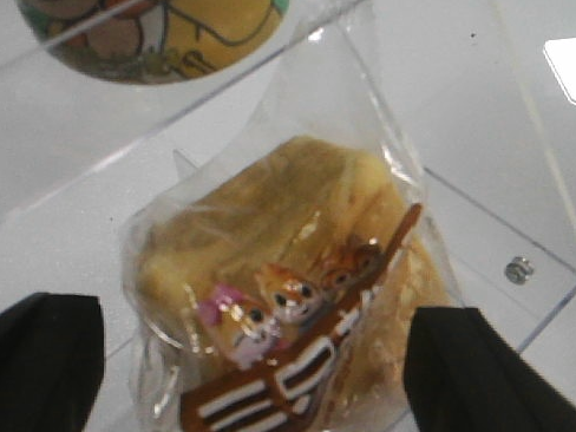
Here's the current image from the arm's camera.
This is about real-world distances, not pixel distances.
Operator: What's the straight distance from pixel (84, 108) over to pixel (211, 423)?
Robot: approx 34.7cm
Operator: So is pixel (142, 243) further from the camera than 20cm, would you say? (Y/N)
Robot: N.
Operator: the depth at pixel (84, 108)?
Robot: 39.9cm or so.
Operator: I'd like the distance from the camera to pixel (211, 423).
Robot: Roughly 9.6cm.
